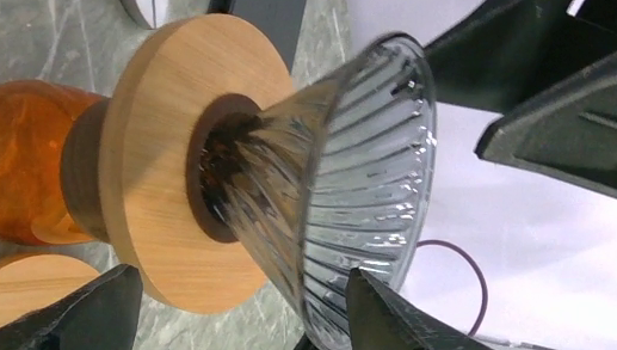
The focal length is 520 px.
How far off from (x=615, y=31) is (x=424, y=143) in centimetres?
9.5

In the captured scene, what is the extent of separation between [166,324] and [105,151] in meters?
0.262

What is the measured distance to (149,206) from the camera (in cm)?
16.9

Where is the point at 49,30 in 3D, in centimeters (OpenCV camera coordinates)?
(-14.6, -8.1, 28.4)

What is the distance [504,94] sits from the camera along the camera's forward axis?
0.244 metres

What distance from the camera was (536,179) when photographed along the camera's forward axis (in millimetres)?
721

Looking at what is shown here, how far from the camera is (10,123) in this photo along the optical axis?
0.861ft

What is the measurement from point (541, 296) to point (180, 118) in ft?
2.572

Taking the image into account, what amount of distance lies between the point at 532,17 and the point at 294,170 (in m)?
0.138

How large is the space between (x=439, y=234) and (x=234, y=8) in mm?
559

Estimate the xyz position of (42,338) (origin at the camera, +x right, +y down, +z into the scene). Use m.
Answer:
(-0.046, 0.028, 0.083)

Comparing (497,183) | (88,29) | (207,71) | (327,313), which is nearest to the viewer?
(327,313)

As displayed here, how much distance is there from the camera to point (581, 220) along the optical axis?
0.726 metres

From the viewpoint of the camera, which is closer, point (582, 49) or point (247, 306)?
point (582, 49)

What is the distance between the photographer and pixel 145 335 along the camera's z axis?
0.364 meters

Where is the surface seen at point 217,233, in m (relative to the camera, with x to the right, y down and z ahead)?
(-0.037, 0.024, 0.203)

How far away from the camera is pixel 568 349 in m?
0.849

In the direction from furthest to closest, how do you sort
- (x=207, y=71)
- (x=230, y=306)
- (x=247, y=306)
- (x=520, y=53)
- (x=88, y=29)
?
(x=247, y=306), (x=88, y=29), (x=520, y=53), (x=230, y=306), (x=207, y=71)

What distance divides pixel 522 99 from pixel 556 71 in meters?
0.018

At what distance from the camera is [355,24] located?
67.5 cm

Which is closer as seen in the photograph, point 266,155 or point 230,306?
point 266,155

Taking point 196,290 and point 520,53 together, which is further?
point 520,53

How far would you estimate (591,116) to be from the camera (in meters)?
0.189
